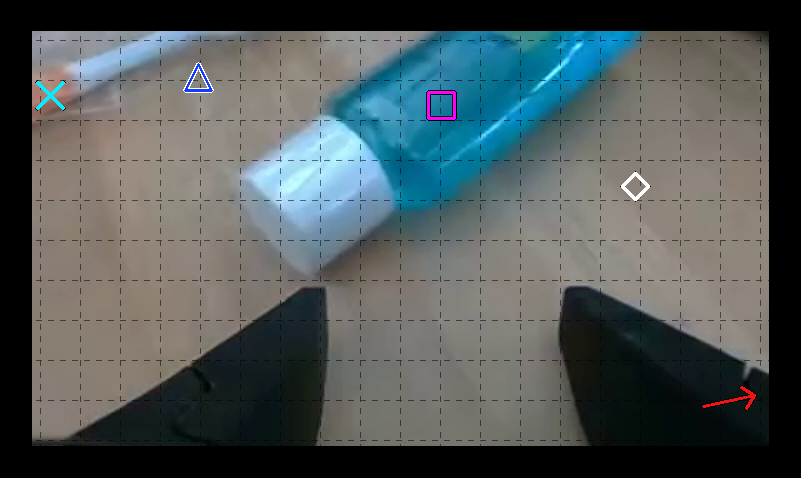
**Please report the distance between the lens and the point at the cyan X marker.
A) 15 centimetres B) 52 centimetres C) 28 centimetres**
A

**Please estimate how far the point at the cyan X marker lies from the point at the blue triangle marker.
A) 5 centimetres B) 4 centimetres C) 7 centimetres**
B

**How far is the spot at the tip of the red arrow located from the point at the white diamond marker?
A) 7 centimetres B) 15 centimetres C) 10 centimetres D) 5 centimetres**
A

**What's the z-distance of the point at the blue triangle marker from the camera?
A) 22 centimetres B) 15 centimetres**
B

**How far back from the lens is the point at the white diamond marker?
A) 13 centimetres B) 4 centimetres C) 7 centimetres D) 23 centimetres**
A

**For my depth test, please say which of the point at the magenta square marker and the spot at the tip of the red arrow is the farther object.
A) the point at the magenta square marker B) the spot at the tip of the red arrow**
A

